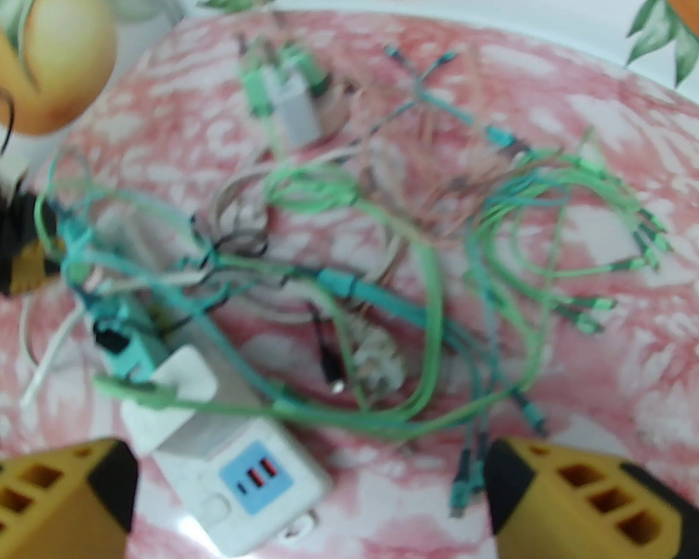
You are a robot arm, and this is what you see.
The spot at column 408, row 200 is at a depth of 31cm.
The spot at column 298, row 364 is at a depth of 26cm.
The spot at column 509, row 332 is at a depth of 25cm.
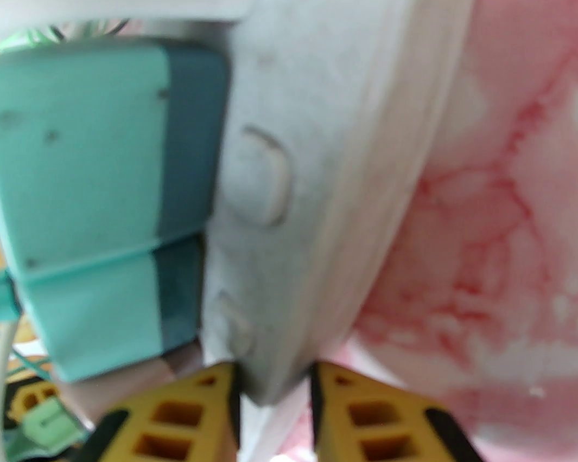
The spot at column 400, row 444 is at a depth of 6cm.
The spot at column 307, row 388 is at a depth of 10cm.
The spot at column 343, row 288 is at a depth of 7cm.
